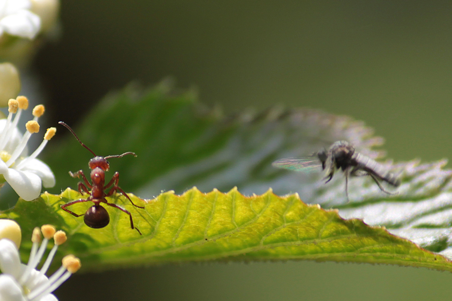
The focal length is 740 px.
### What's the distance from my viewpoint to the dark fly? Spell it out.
Three inches.

